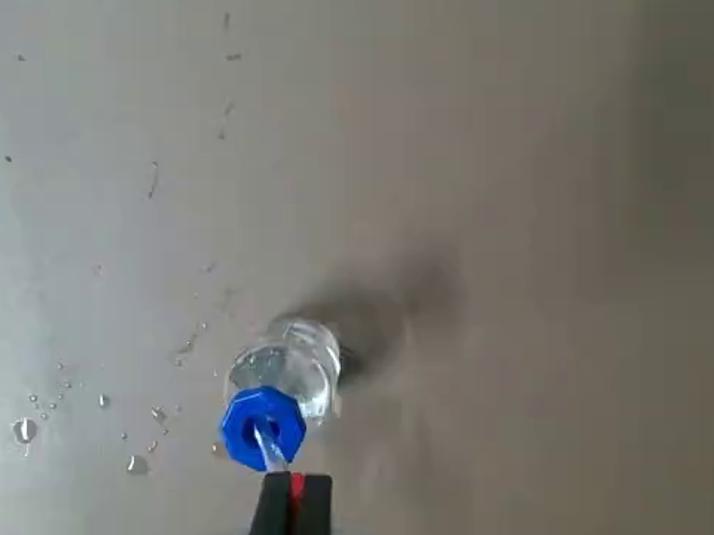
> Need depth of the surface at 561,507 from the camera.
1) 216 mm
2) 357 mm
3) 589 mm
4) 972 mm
2
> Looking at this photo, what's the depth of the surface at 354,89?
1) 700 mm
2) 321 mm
2
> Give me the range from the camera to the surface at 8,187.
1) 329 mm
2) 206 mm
1
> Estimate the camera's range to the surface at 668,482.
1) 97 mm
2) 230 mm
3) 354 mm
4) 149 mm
3
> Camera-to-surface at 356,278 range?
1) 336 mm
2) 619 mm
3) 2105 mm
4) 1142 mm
1
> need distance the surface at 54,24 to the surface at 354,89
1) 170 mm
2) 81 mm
1
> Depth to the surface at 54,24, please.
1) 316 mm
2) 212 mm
1
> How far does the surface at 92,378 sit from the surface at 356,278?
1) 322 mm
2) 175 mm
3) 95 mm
2
